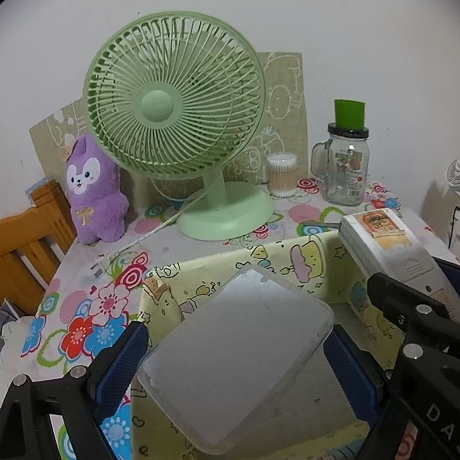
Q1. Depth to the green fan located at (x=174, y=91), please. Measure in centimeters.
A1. I'd say 17.6 centimeters.

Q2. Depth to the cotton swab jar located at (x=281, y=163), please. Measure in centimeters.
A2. I'd say 38.4 centimeters.

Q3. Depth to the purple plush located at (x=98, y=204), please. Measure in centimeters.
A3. I'd say 36.1 centimeters.

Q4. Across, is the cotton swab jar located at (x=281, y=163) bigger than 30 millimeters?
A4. yes

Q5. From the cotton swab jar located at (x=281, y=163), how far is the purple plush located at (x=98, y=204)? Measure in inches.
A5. roughly 13.3 inches

